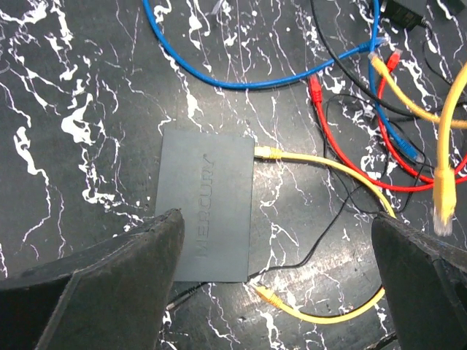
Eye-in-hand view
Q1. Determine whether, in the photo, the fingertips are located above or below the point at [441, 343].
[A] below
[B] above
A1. [B] above

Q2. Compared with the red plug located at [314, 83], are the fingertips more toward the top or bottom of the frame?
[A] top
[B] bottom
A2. [B] bottom

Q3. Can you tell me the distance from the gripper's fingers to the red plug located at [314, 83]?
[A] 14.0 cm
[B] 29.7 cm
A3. [B] 29.7 cm

